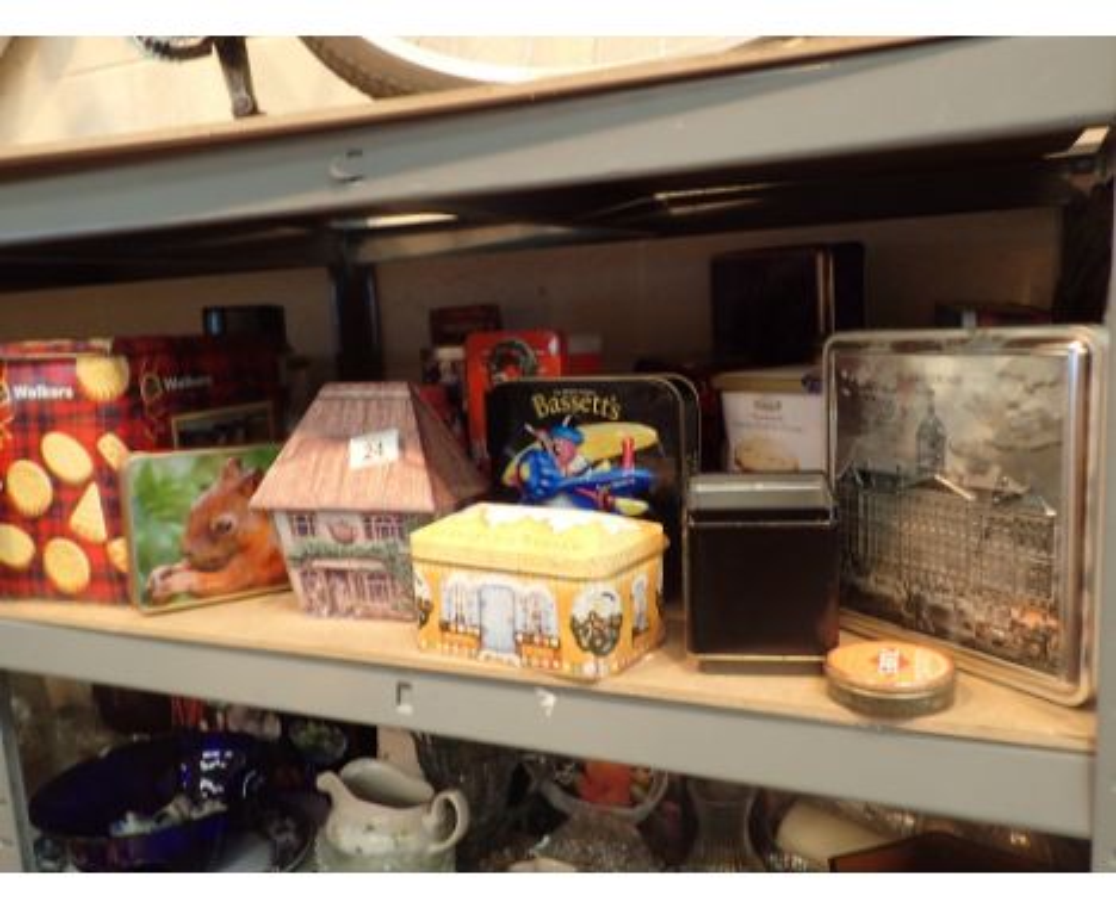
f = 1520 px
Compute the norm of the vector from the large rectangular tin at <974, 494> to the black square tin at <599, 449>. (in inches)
About 11.2 in
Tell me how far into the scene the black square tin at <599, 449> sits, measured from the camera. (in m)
About 1.097 m
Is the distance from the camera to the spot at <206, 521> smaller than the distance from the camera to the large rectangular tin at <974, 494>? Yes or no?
No
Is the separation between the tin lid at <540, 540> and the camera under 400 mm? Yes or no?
No
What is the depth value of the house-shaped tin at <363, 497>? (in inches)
About 42.8 in
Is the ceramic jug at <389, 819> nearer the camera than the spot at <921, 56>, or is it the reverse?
The spot at <921, 56>
